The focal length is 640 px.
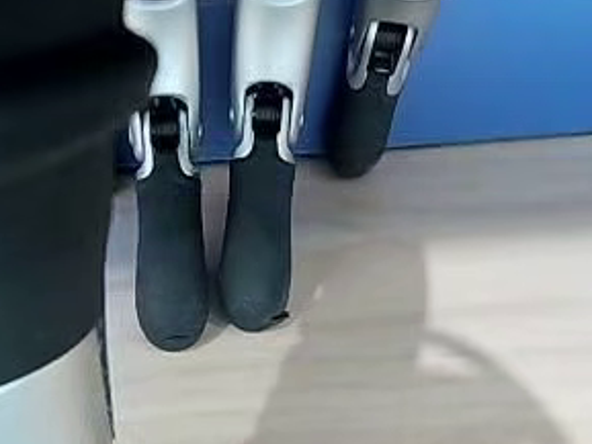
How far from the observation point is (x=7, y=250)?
0.186 ft

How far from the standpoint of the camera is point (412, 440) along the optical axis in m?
0.138

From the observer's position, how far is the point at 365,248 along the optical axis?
169 mm

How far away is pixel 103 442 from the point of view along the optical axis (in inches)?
3.18

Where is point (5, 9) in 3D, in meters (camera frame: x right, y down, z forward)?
(-0.022, -0.016, 0.046)

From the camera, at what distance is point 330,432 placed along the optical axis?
0.450ft

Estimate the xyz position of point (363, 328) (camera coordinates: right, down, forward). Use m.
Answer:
(0.015, 0.025, 0.154)

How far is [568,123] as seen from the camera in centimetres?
19.8

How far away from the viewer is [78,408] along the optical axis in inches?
2.86

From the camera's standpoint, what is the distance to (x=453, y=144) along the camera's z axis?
19.7 centimetres

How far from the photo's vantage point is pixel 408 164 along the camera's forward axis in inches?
7.47

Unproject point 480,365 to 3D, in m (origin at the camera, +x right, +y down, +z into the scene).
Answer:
(0.039, 0.031, 0.151)
